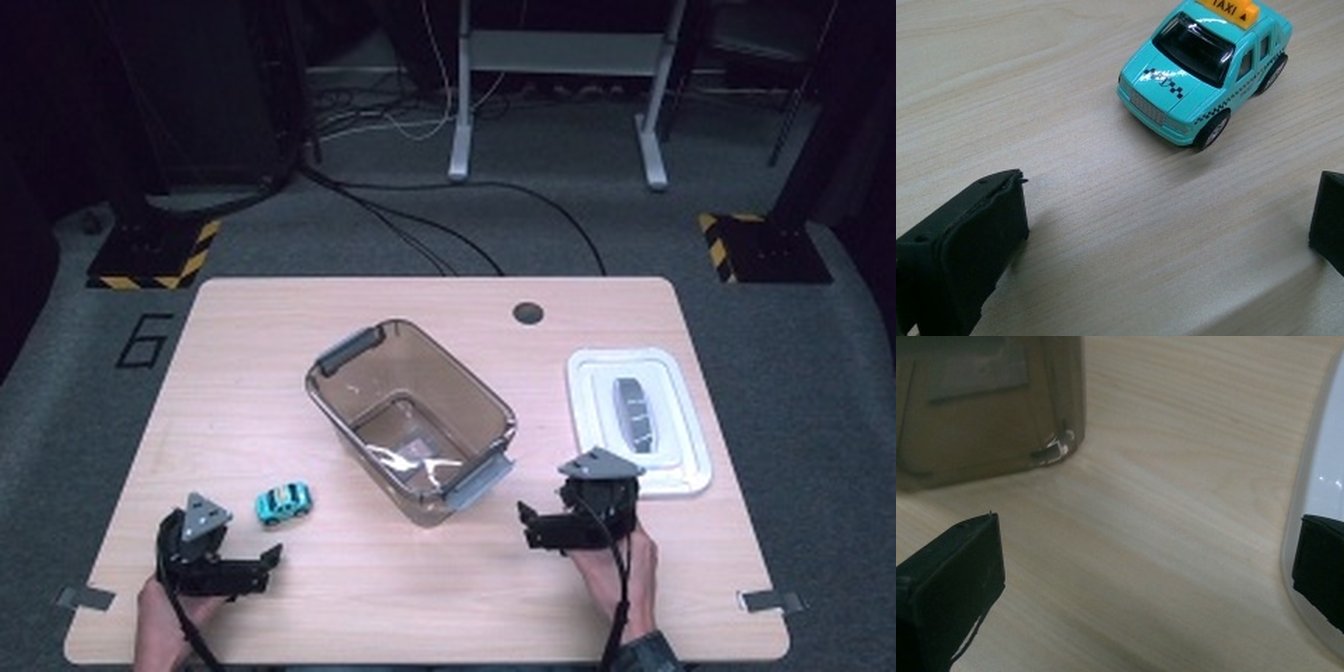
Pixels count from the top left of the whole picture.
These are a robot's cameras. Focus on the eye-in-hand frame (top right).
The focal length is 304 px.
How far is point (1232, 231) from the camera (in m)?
0.10
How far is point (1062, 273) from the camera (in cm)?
9.8
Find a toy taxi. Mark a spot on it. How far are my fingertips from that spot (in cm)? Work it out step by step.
Where the fingertips would meet: pixel (1168, 185), depth ~ 11.2 cm
Toy taxi: pixel (1204, 66), depth ~ 10.1 cm
Ahead = object depth - fingertip depth = 10.1 - 11.2 = -1.1 cm
Right of the fingertips ~ 1.1 cm
Down from the fingertips ~ -4.0 cm
Distance = sqrt(ahead**2 + right**2 + down**2) = sqrt((-1.1)**2 + 1.1**2 + (-4.0)**2) = 4.3 cm
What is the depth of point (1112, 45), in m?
0.14
